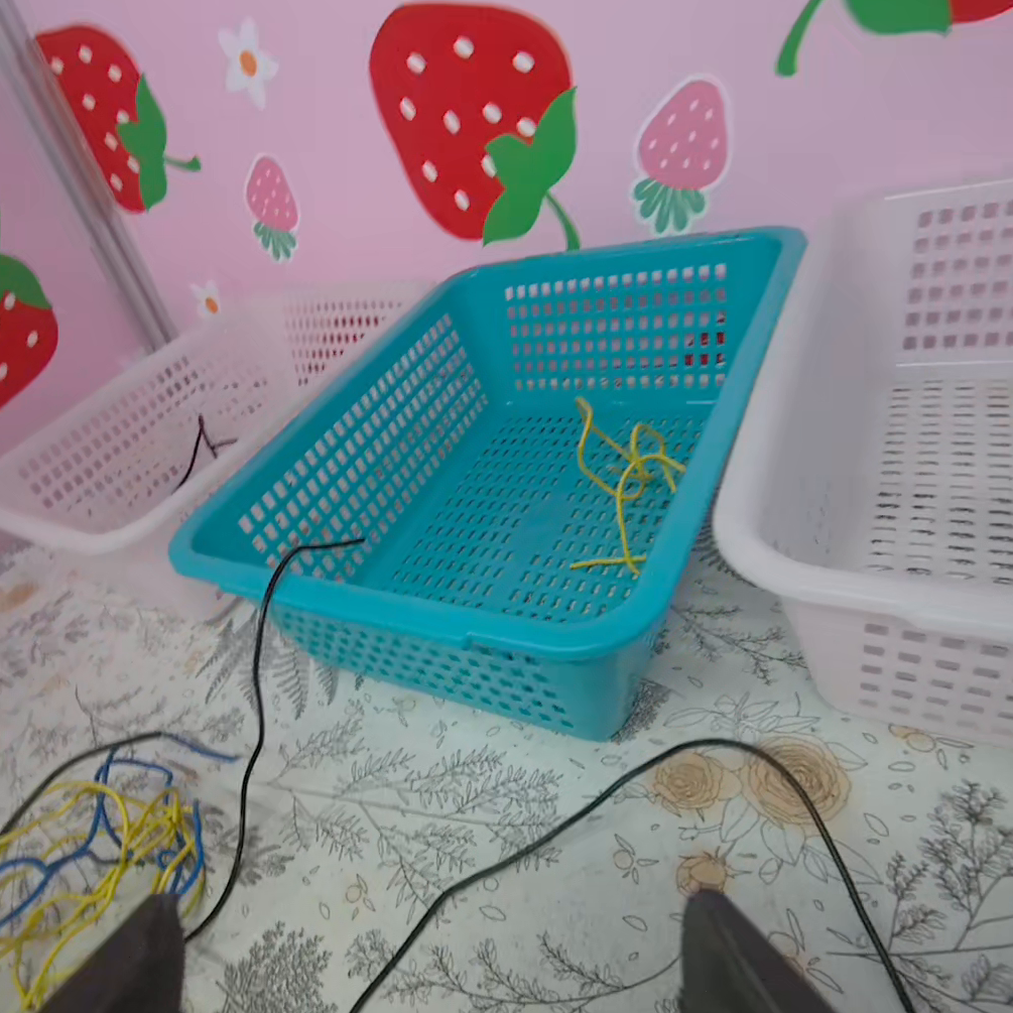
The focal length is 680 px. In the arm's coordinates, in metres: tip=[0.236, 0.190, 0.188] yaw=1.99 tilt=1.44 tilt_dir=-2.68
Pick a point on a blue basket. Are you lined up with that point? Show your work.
Blue basket: pixel (427, 460)
Where the gripper would land, going straight down: below the image
Offset right in the image ~ -0.041 m
Offset up in the image ~ 0.402 m
Image right, in the arm's axes = (cos(yaw), sin(yaw)) = (cos(1.99), sin(1.99)) = (-0.407, 0.913)
Image up, in the arm's axes = (-sin(yaw), cos(yaw)) = (-0.913, -0.407)
Move = offset right * image right + offset up * image up = -0.041 * (-0.407, 0.913) + 0.402 * (-0.913, -0.407) = (-0.350, -0.201) m
Goal = tip + move = (0.236, 0.190) + (-0.350, -0.201) = (-0.114, -0.011) m
Distance to move = sqrt((-0.350)**2 + (-0.201)**2) = 0.404 m
Lined up (within 0.02 m)? 0.404 >= 0.02, so no
